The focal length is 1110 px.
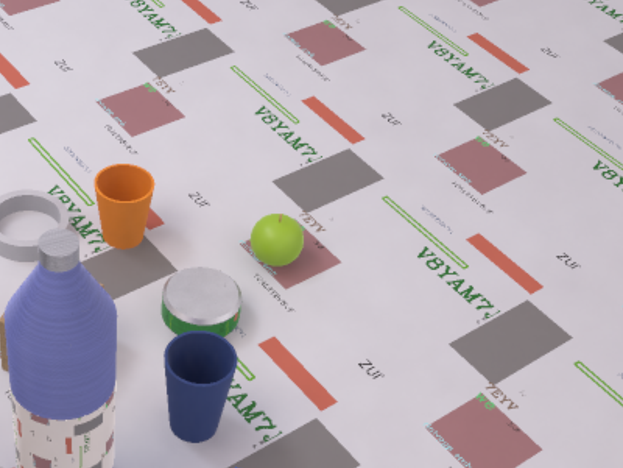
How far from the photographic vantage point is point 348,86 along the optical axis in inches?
60.90

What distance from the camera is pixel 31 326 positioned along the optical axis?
824 mm

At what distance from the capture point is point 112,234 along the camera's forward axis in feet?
4.06

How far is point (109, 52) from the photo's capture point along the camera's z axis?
60.31 inches
